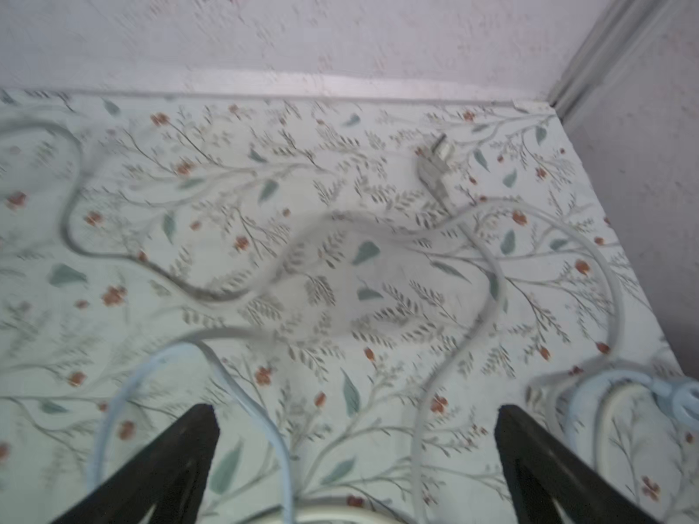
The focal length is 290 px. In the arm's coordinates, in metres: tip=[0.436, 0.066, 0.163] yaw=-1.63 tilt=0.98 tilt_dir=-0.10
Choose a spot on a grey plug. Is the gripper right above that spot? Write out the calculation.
Grey plug: at (433, 165)
Spot straight below the gripper: (345, 429)
Offset right in the picture: about 0.093 m
Offset up in the picture: about 0.250 m
Picture right, in the arm's axes = (cos(yaw), sin(yaw)) = (cos(-1.63), sin(-1.63)) = (-0.059, -0.998)
Picture up, in the arm's axes = (-sin(yaw), cos(yaw)) = (0.998, -0.059)
Move = offset right * picture right + offset up * picture up = 0.093 * (-0.059, -0.998) + 0.250 * (0.998, -0.059) = (0.244, -0.108) m
New position = tip + move = (0.436, 0.066) + (0.244, -0.108) = (0.680, -0.042) m
Length of the move = sqrt(0.244^2 + (-0.108)^2) = 0.267 m
Lined up (within 0.02 m)? 0.267 >= 0.02, so no
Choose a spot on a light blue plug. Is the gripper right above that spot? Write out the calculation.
Light blue plug: at (689, 404)
Spot straight below the gripper: (345, 429)
Offset right in the picture: about 0.267 m
Offset up in the picture: about 0.019 m
Picture right, in the arm's axes = (cos(yaw), sin(yaw)) = (cos(-1.63), sin(-1.63)) = (-0.059, -0.998)
Picture up, in the arm's axes = (-sin(yaw), cos(yaw)) = (0.998, -0.059)
Move = offset right * picture right + offset up * picture up = 0.267 * (-0.059, -0.998) + 0.019 * (0.998, -0.059) = (0.003, -0.268) m
New position = tip + move = (0.436, 0.066) + (0.003, -0.268) = (0.439, -0.202) m
Length of the move = sqrt(0.003^2 + (-0.268)^2) = 0.268 m
Lined up (within 0.02 m)? 0.268 >= 0.02, so no
